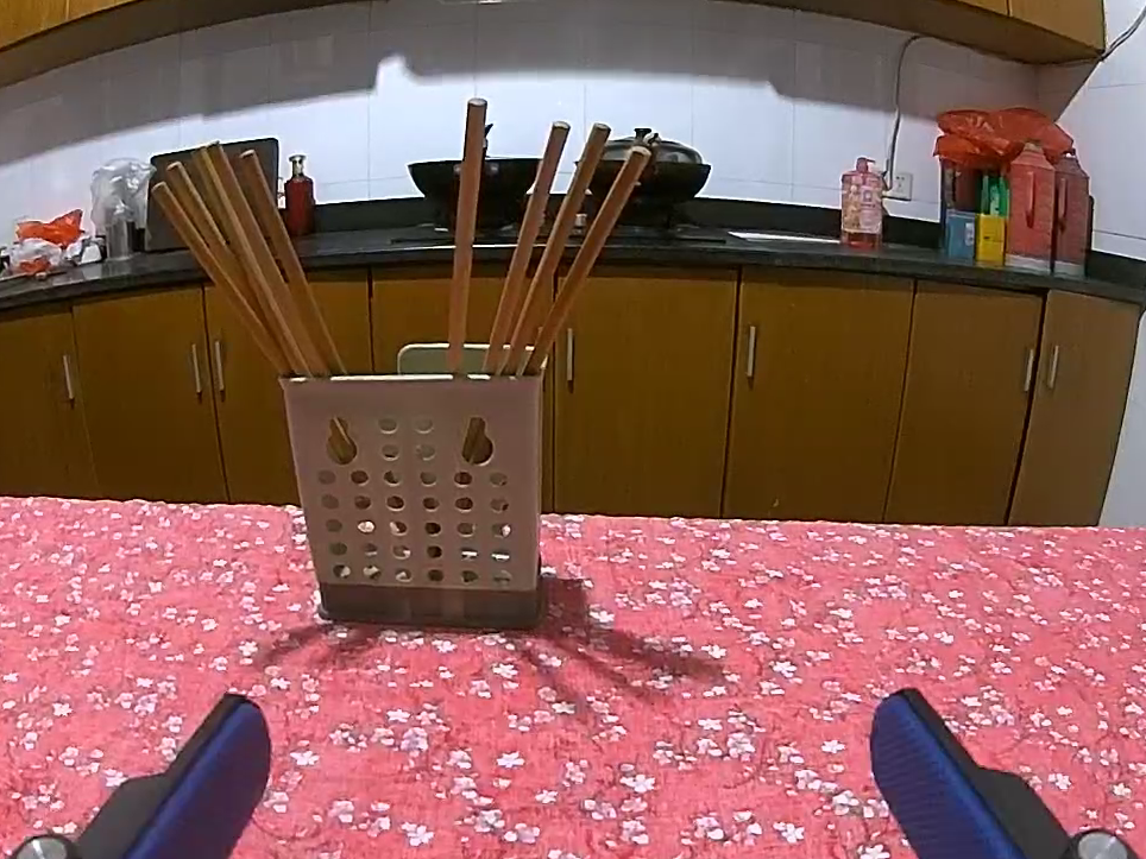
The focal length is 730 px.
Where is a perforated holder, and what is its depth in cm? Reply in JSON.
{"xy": [420, 478], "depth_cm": 36.5}
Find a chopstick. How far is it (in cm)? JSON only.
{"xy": [546, 338], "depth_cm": 33.3}
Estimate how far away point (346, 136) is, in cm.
177.8
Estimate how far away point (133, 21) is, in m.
1.399
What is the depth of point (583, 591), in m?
0.439
